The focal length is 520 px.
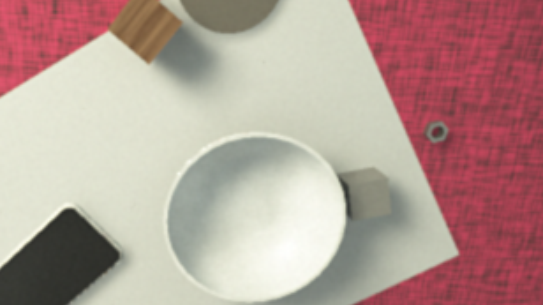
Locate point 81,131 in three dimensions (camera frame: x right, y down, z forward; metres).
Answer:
(-0.164, -0.019, 0.429)

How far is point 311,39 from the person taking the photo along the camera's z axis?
44.7 cm

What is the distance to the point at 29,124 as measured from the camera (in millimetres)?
419

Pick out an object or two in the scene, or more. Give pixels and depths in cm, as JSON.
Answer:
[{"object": "phone", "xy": [46, 270], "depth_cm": 44.5}, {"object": "nut", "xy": [441, 131], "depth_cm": 48.5}, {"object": "block", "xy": [365, 193], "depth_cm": 45.5}, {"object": "bowl", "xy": [254, 217], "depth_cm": 47.4}, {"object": "cube", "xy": [145, 25], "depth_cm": 38.1}]

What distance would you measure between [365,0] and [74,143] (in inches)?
10.51

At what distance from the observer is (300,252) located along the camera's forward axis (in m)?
0.471

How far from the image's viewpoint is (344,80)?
1.513 feet

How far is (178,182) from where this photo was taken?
42.1 centimetres

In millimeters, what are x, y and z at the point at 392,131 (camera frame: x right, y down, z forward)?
(100, -17, 481)

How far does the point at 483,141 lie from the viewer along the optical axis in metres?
0.499

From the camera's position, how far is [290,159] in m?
0.454

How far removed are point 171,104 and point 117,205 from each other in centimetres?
10.4

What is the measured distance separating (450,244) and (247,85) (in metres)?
0.243

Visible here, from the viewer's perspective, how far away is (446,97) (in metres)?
0.482
